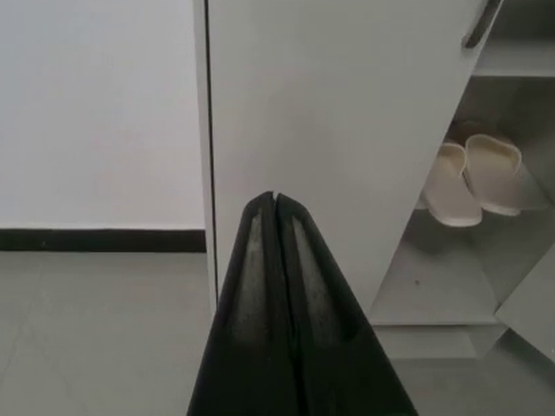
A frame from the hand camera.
Q: quick q: the surface at x=57, y=377 farther from cam than the surface at x=188, y=35?
A: Yes.
Q: Estimate the true distance between the surface at x=88, y=290 and the surface at x=77, y=252.
A: Roughly 110 mm.
Q: Does the camera see the surface at x=77, y=252 at a greater distance than the surface at x=496, y=265?
A: Yes.
Q: Which one's further back, the surface at x=78, y=385 or the surface at x=88, y=290?
A: The surface at x=88, y=290.
Q: Estimate how far from the lens the surface at x=57, y=150 is.
A: Roughly 804 mm.
